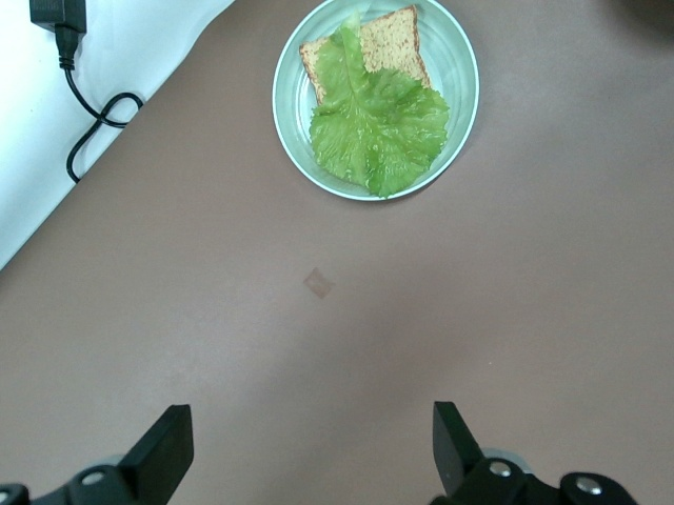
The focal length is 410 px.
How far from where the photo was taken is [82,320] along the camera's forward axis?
519 millimetres

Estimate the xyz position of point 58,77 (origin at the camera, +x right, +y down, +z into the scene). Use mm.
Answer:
(-309, -197, 443)

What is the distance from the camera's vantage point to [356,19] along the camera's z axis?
0.380 meters

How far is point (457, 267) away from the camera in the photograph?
420 mm

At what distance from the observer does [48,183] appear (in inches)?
19.29

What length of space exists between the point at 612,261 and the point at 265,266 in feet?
1.159

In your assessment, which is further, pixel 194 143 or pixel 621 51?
pixel 194 143

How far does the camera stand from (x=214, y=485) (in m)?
0.514

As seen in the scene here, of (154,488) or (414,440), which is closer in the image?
(154,488)

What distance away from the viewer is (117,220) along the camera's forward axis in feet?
1.601

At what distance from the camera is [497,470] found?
102 mm

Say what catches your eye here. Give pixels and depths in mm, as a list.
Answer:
- green plate (459,63): 380 mm

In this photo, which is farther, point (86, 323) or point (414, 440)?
point (86, 323)

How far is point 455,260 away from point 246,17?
0.334 meters

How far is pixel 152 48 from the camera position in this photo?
442mm

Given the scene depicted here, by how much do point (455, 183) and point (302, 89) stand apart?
0.599 ft

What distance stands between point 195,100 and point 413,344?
359mm

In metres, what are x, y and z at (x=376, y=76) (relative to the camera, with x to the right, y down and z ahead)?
(0.032, -0.160, 0.359)
